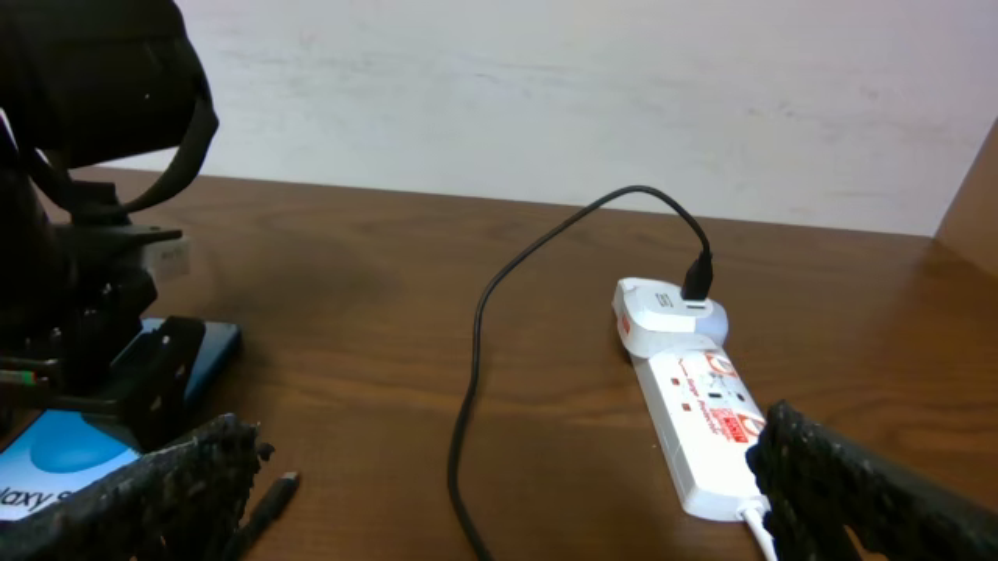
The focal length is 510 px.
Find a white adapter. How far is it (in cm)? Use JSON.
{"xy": [674, 329], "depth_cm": 34.3}
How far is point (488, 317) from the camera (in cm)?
40.5
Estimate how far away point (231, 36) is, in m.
0.520
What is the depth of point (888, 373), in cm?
38.1
